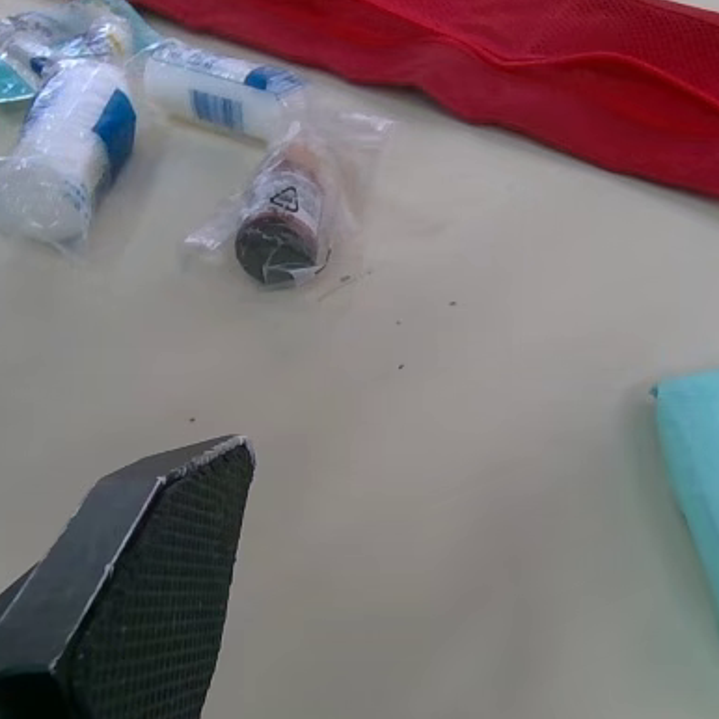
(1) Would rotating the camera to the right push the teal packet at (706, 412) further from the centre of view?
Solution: No.
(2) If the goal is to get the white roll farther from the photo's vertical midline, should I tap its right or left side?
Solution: Right.
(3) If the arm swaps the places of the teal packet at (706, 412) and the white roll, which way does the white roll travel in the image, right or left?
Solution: Right.
